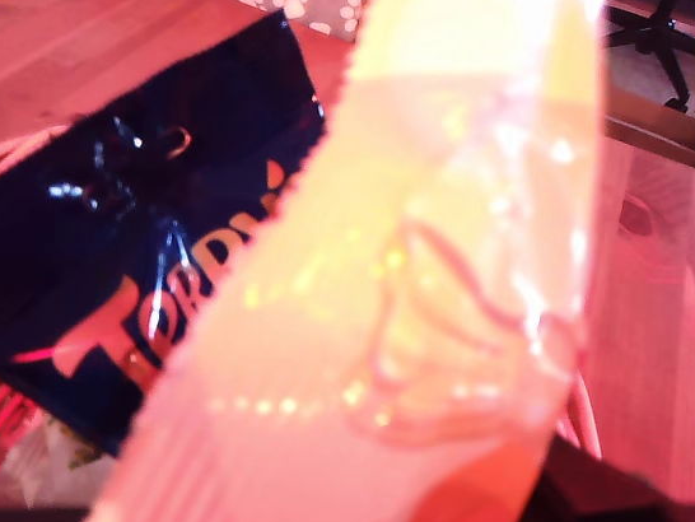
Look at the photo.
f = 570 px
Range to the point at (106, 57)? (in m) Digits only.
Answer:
0.430
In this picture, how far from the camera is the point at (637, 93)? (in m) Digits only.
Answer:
1.553
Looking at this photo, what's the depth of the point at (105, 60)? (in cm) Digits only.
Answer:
42.8
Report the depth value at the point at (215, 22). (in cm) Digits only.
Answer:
48.5
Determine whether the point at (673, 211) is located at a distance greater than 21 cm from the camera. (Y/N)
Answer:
Y
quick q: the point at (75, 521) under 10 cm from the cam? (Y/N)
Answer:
Y
